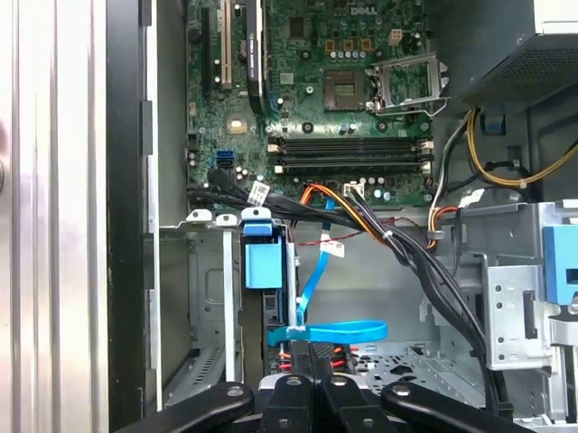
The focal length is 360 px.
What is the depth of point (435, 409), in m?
0.10
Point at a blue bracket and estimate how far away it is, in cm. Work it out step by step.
Location: (561, 238)
Endpoints: (560, 225), (560, 304)
Span in the image = 304 − 225 = 79 px
Actual span ≈ 4.5 cm
Distance = focal length × actual span ÷ span in the image = 360 × 4.5 ÷ 79 = 20.5 cm
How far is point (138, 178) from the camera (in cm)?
19.7
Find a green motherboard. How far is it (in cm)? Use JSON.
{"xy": [321, 42], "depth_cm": 36.2}
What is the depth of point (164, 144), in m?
0.28
